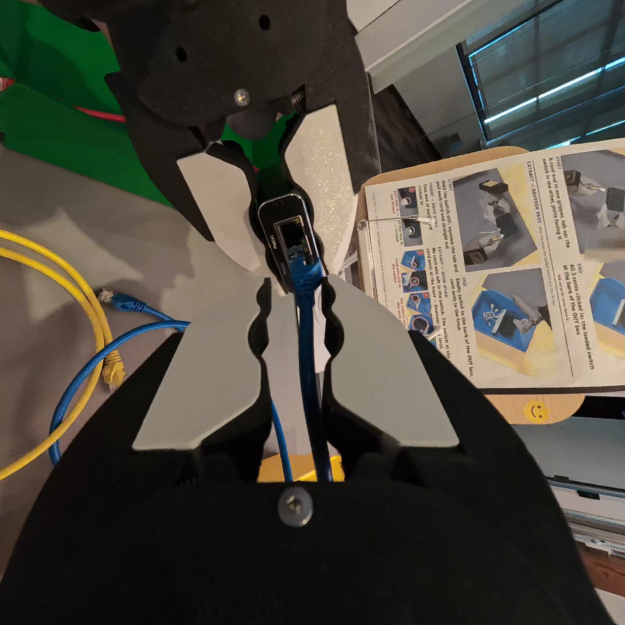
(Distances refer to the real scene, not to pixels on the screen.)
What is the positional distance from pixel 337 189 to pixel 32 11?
13.80 inches

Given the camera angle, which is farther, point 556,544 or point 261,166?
point 261,166

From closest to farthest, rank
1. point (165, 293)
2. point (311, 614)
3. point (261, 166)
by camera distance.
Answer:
point (311, 614) → point (165, 293) → point (261, 166)

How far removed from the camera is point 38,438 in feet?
0.748

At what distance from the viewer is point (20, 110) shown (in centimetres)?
17.9

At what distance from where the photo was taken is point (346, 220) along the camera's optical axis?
0.150 m

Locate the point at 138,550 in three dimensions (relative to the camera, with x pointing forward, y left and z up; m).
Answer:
(0.046, 0.026, -0.036)

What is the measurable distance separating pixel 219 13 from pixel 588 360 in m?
0.453

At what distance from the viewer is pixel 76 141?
0.209m

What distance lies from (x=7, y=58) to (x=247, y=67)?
0.233 m

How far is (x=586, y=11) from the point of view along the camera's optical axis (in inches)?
119.69

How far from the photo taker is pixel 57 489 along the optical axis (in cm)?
5.6

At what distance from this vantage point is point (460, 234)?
1.278 feet

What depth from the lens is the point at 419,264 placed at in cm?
40.2

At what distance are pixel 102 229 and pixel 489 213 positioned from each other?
0.440 metres

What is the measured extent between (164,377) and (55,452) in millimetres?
235

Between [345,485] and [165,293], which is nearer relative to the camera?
[345,485]

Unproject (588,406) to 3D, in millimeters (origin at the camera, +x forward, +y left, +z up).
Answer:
(3675, -3161, -1051)

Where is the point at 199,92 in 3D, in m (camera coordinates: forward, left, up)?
(0.103, 0.041, 0.081)

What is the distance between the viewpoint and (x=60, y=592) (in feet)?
0.138

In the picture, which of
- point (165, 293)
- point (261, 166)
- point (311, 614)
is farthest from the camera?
point (261, 166)

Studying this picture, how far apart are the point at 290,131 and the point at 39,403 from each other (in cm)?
27.5
